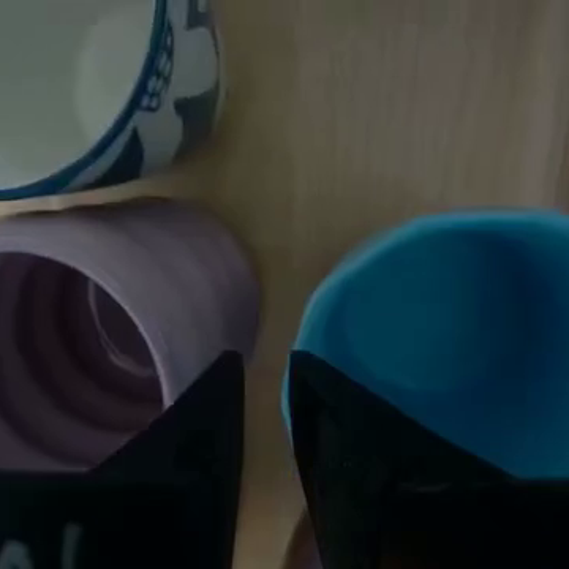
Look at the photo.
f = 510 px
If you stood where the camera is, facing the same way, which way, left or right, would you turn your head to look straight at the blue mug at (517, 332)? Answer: Right.
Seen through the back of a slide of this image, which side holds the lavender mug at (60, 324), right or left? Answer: Right.
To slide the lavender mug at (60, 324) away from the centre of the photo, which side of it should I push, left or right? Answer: Right.
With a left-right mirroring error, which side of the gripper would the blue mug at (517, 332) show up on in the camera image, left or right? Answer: Left.
